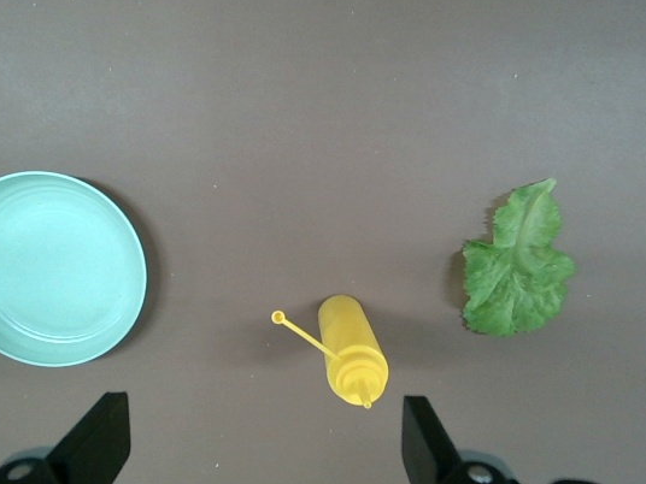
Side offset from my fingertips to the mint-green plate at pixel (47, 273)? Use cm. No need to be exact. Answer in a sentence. The left/right gap between the gripper fingers and the mint-green plate measures 25 cm left.
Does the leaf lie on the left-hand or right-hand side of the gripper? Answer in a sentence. Horizontally, the leaf is offset from the gripper to the right.
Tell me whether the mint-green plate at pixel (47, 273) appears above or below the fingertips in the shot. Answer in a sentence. In the shot, the mint-green plate at pixel (47, 273) is above the fingertips.
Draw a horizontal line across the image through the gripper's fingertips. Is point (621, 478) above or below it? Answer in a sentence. Point (621, 478) appears below the gripper's fingertips in the image.
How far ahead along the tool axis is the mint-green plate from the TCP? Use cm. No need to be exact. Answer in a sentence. Counting only the direction the gripper points, the mint-green plate is ahead of the jaw tips by 32 cm.
